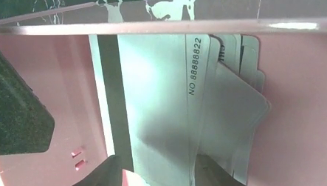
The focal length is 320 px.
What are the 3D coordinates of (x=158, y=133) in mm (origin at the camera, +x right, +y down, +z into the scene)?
(-3, 20, 156)

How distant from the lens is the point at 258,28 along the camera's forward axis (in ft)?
0.232

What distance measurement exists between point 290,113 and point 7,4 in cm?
18.4

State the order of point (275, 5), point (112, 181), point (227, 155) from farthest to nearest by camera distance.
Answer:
point (227, 155)
point (112, 181)
point (275, 5)

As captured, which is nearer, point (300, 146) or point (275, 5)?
point (275, 5)

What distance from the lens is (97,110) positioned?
0.523ft

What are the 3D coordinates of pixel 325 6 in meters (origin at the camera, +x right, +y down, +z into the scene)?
(0.041, -0.022, 0.083)

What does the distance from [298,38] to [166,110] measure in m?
0.063

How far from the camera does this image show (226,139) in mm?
142

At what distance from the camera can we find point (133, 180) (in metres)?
0.186

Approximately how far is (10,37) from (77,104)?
42 millimetres

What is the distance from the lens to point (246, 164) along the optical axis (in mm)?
146

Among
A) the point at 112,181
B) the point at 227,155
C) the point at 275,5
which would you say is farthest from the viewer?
the point at 227,155

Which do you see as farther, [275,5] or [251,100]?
[251,100]

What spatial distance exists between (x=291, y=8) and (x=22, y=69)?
0.320ft

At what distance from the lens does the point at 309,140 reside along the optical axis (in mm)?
129

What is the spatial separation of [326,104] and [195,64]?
53 millimetres

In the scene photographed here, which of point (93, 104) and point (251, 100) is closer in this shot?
point (251, 100)

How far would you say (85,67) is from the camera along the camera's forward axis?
0.148 meters

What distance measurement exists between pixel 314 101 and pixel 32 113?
0.333 ft

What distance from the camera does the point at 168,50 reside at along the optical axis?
5.38 inches

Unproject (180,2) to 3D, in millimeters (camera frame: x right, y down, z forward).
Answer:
(7, -35, 128)

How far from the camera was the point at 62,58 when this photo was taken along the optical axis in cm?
13.6
